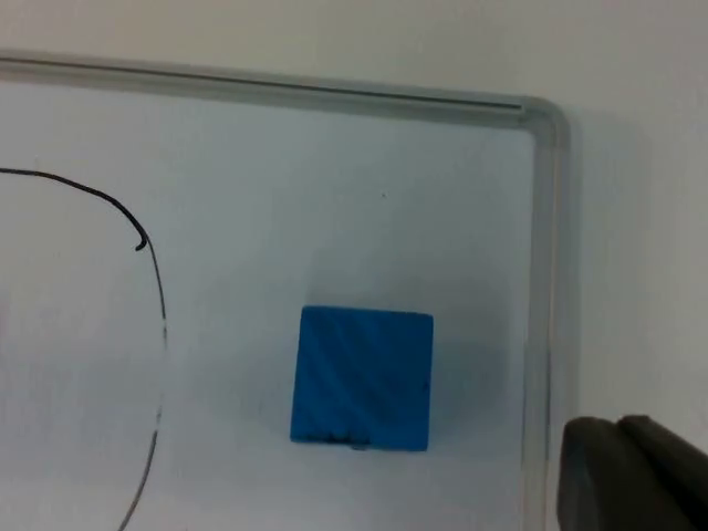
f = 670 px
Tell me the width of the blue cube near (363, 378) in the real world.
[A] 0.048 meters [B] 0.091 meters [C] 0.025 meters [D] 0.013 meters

A

